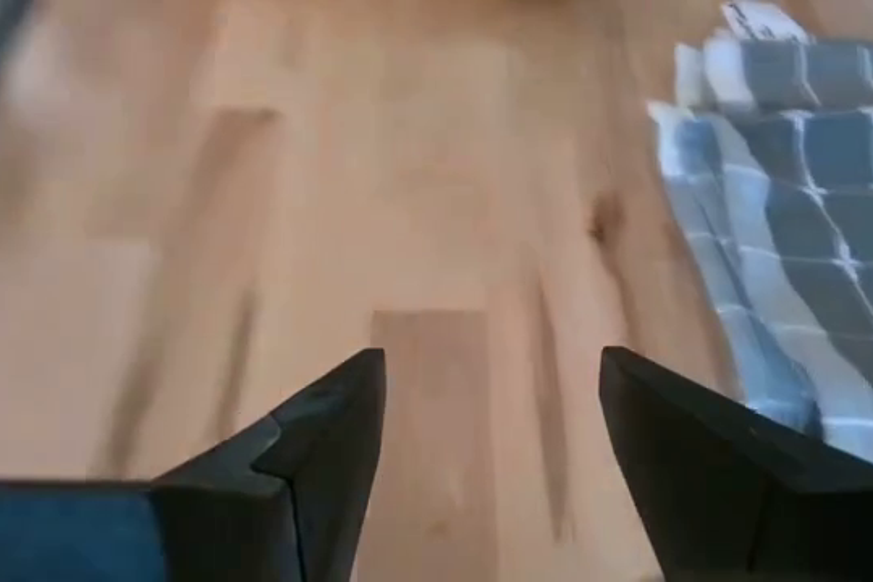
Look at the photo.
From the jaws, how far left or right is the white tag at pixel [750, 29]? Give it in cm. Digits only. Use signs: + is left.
-14.2
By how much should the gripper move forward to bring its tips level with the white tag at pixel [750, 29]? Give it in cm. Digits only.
19.3
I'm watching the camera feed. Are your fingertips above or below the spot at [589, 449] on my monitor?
above
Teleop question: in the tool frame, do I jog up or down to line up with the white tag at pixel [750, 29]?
up
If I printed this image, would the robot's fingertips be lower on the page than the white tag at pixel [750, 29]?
yes
